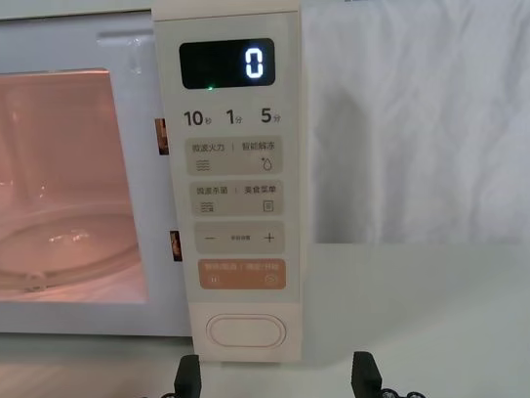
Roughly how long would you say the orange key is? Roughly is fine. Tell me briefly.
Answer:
6 centimeters end to end.
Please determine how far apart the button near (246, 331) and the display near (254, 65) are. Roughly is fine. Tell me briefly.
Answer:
~18 centimeters
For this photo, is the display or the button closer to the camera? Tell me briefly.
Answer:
the display
